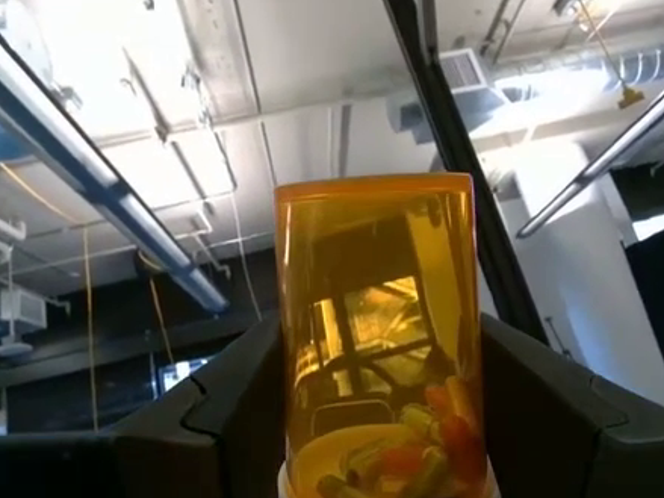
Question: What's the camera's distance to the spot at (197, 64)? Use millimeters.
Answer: 2652

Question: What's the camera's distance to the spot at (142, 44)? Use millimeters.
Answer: 2401

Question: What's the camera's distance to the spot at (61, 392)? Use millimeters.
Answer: 4472

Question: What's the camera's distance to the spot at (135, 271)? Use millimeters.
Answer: 4868

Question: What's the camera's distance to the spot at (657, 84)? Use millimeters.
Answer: 3136

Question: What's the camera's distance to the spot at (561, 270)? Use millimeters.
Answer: 4111

